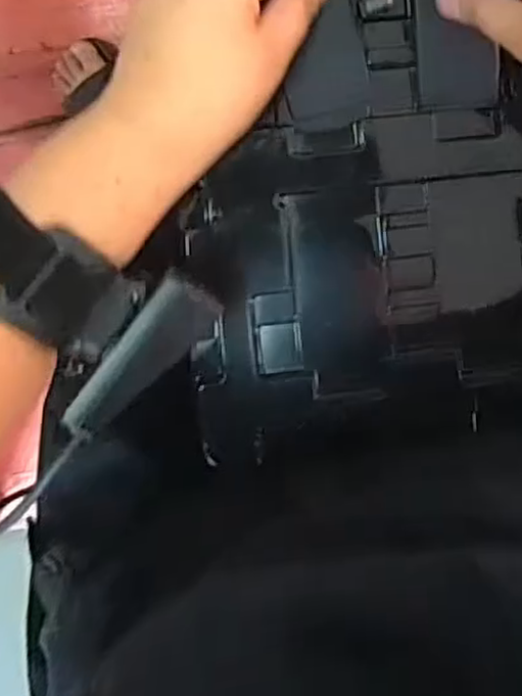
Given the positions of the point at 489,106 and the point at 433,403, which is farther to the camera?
the point at 433,403

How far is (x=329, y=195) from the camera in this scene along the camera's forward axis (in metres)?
0.350

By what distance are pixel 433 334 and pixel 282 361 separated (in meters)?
0.078

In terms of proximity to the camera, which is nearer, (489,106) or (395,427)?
(489,106)

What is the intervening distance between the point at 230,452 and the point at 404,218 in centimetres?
14.3

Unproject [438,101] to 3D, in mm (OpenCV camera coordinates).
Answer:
(89, -122, 330)

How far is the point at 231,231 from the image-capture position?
1.142 feet

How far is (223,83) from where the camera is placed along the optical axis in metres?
0.269

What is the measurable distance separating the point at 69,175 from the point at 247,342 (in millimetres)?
130

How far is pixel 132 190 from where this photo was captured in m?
0.267

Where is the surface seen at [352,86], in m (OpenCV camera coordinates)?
(0.044, -0.129, 0.331)

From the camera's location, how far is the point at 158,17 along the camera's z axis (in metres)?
0.261

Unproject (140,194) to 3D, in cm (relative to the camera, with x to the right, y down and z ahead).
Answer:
(-4.5, -5.8, 27.1)

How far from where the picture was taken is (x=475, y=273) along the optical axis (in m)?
0.355

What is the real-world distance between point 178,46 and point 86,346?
121 millimetres

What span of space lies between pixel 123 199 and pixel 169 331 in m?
0.063

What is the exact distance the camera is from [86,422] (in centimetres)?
31.1

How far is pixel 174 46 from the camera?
25.8 cm

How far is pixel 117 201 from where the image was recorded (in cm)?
26.5

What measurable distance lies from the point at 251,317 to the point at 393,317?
7.2 centimetres
